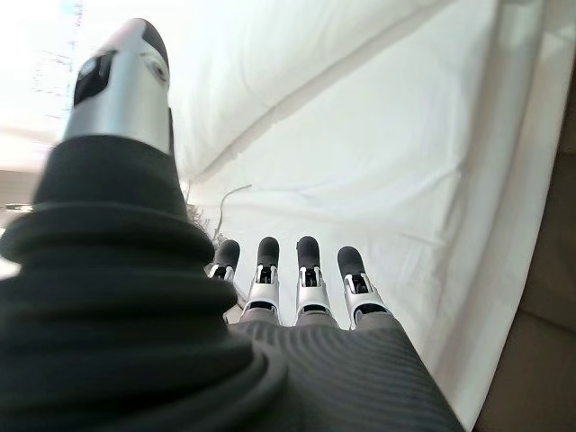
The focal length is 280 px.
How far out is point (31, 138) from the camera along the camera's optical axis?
7.691ft

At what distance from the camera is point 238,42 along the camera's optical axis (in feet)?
1.86

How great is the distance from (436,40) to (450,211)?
8.06 inches

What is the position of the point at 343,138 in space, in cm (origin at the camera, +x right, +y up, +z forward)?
(11.8, 9.8, 44.8)

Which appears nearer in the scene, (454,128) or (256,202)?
(454,128)

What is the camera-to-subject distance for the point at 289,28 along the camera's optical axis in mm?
444

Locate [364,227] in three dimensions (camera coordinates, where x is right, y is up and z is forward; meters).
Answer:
(0.133, -0.039, 0.393)

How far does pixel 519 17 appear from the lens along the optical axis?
311 mm

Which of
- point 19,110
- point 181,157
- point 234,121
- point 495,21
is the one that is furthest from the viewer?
point 19,110

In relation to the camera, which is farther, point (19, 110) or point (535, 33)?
point (19, 110)

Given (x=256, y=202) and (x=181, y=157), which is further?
(x=181, y=157)

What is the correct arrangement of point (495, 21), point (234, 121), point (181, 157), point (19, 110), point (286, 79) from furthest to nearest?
point (19, 110)
point (181, 157)
point (234, 121)
point (286, 79)
point (495, 21)

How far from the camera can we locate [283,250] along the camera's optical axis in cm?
54.3

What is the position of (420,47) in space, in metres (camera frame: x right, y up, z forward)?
(0.188, 0.189, 0.357)

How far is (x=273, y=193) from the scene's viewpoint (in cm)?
60.6

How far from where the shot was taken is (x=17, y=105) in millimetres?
2306

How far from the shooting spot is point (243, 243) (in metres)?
0.69

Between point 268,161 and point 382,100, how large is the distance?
0.974ft

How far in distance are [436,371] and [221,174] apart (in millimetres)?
697

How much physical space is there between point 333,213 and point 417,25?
0.865 ft

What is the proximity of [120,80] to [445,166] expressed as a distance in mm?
339

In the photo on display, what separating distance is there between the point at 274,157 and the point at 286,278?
10.26 inches

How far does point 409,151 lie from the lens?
0.35m
